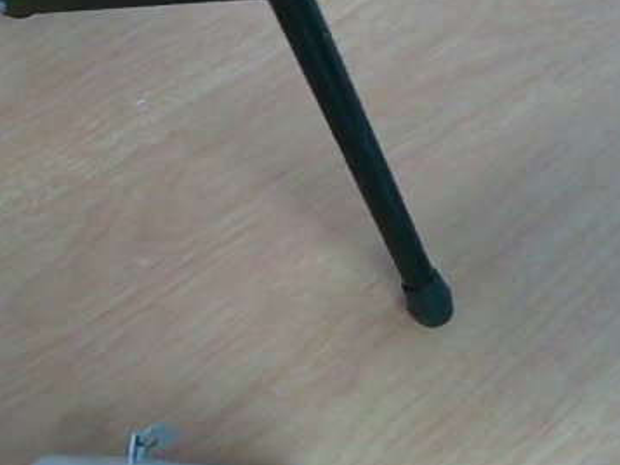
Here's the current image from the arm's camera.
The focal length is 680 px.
Operator: From where this photo was taken, how far away is the point at x=568, y=113?
Robot: 36.7 centimeters
Operator: From where this photo was taken, how far away is the point at x=136, y=276?
Robot: 28.1 centimeters
Operator: From where this photo was taken, how far away is the point at x=311, y=124?
Robot: 33.2 centimeters
Operator: From where this photo was taken, how far away is the point at x=537, y=372?
Robot: 30.2 centimeters
Operator: From where this photo was taken, how far away is the point at x=424, y=72?
Robot: 36.0 centimeters
Operator: From where this photo was taken, how far away is the point at x=155, y=283?
Robot: 28.1 centimeters
Operator: Work out how far the point at x=254, y=295 is from the camera's viewpoint.
Robot: 28.9 centimeters
